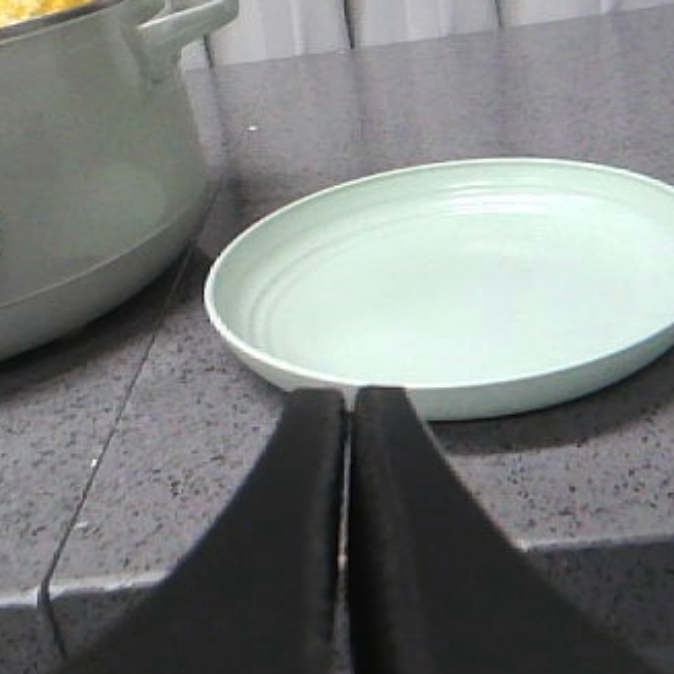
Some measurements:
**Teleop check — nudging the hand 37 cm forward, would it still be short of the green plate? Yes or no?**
No.

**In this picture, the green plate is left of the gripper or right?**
right

